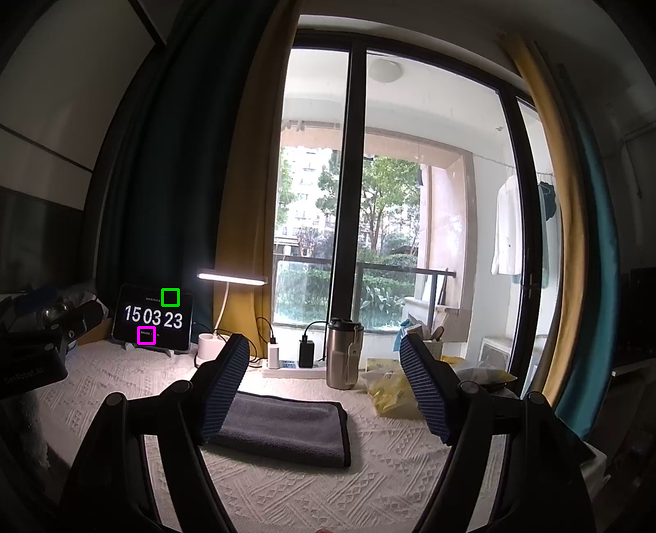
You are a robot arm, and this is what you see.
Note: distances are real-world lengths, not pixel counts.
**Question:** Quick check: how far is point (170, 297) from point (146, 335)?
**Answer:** Best guess: 14.2 cm.

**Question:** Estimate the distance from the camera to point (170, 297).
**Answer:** Point (170, 297) sits about 64.8 cm away.

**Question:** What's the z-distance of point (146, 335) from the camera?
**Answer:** Its depth is about 56.5 cm.

